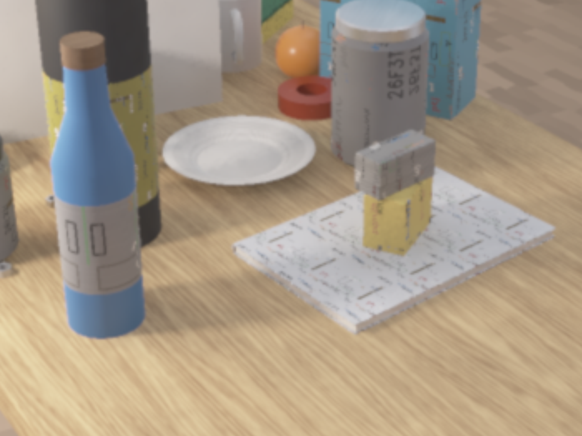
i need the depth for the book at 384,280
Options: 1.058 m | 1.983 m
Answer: 1.058 m
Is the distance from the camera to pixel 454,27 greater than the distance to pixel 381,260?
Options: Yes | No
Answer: Yes
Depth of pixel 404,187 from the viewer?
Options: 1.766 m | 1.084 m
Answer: 1.084 m
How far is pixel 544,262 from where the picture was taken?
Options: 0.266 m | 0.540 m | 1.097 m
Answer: 1.097 m
